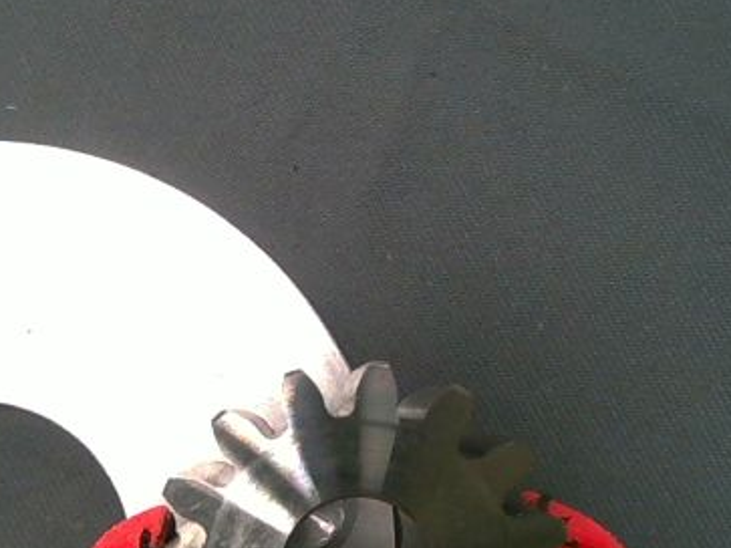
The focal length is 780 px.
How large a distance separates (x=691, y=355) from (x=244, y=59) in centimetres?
9.8

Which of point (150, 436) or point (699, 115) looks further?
point (699, 115)

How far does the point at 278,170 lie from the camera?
13.9 centimetres

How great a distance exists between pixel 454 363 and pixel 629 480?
0.038 meters

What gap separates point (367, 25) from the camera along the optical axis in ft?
0.477

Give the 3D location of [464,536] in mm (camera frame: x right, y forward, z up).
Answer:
(10, 76, -26)

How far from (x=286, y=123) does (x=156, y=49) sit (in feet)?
0.090

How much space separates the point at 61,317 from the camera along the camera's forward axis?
0.404 ft

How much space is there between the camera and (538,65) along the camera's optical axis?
14.9 centimetres

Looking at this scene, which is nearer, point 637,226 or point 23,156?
point 23,156

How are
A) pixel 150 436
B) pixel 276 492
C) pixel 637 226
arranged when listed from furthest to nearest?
1. pixel 637 226
2. pixel 150 436
3. pixel 276 492

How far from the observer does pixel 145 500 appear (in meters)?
0.122

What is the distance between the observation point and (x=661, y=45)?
15.3cm

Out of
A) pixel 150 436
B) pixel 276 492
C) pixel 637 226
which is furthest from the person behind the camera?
pixel 637 226

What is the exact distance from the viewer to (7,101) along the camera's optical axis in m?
0.134

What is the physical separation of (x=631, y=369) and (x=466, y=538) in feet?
0.260

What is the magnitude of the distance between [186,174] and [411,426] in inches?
3.04

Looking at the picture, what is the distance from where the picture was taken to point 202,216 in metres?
0.128

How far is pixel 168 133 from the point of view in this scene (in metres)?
0.137

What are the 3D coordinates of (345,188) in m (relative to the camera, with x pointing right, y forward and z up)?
(-0.004, 0.141, 0.015)

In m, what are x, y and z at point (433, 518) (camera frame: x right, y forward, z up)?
(0.007, 0.076, -0.024)

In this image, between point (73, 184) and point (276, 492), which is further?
point (73, 184)
